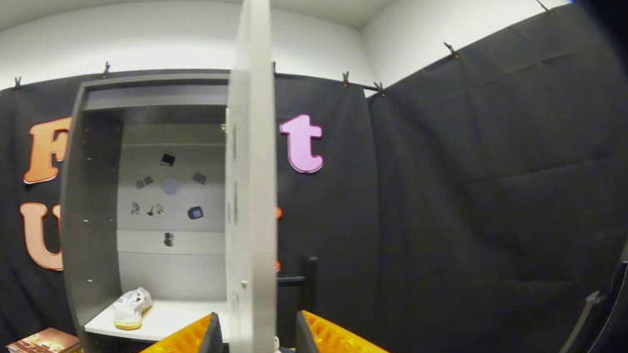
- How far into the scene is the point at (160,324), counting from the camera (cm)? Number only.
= 40.7
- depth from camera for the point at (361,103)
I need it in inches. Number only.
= 46.1
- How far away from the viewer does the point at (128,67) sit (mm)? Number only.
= 981
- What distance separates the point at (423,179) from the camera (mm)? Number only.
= 1027
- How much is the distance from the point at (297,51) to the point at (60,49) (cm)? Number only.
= 134.8
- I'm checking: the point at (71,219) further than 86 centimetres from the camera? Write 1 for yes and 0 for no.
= 0
